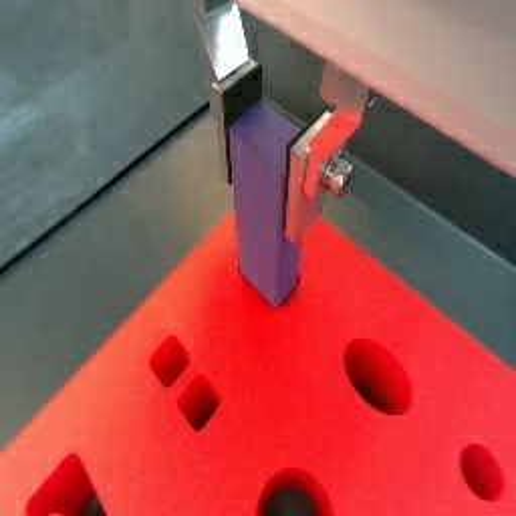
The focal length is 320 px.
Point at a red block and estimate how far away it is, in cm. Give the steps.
Position in the image: (355, 396)
Edges: (85, 365), (504, 365)
Span in pixels = 504 - 85 = 419 px
Actual span ≈ 22.5 cm
Distance = focal length · actual span / span in pixels = 320 · 22.5 / 419 = 17.2 cm
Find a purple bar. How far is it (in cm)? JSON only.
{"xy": [261, 138], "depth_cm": 12.7}
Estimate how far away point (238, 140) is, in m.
0.129
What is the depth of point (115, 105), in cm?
31.1
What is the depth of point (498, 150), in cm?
6.1
